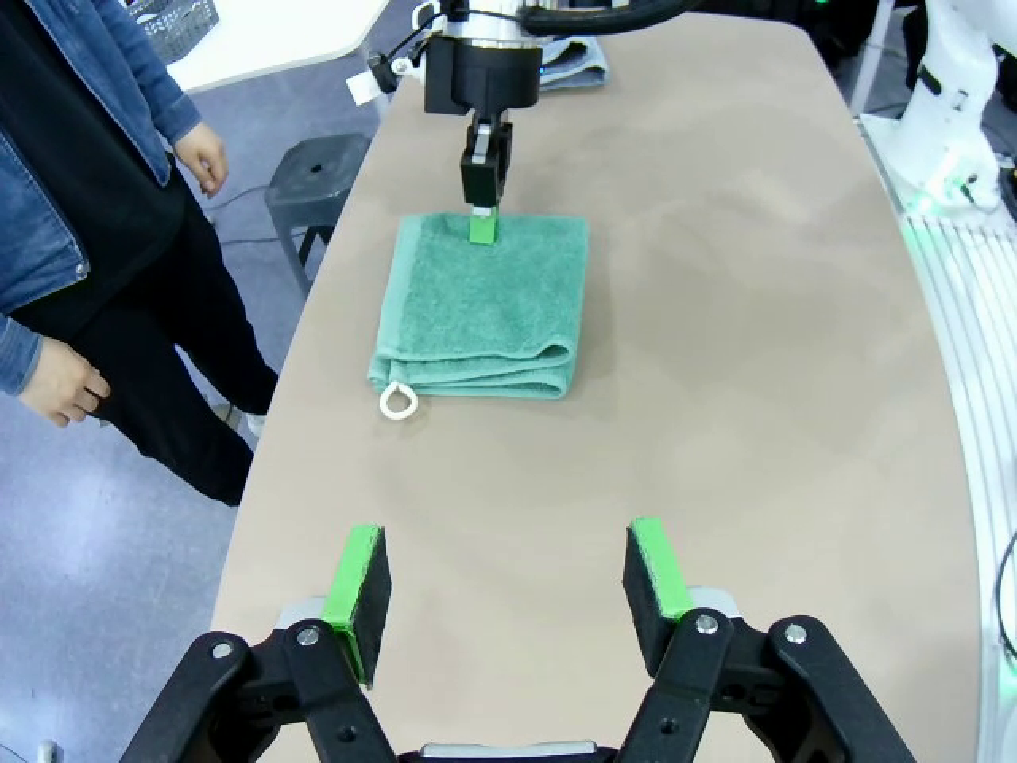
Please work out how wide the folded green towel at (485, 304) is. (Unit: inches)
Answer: 6.7 inches
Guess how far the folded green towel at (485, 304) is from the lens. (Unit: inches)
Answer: 18.8 inches
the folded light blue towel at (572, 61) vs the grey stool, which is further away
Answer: The grey stool
